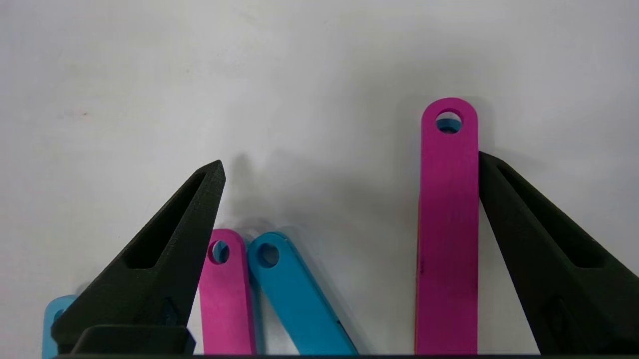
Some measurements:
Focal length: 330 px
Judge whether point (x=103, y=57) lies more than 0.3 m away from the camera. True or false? false
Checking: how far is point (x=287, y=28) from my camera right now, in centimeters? approx. 14.1 cm
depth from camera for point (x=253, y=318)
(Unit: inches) approx. 5.1 in
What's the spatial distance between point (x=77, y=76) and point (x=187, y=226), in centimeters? approx. 12.5 cm
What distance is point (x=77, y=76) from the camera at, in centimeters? approx. 15.9 cm
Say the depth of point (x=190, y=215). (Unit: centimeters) approx. 9.5 cm
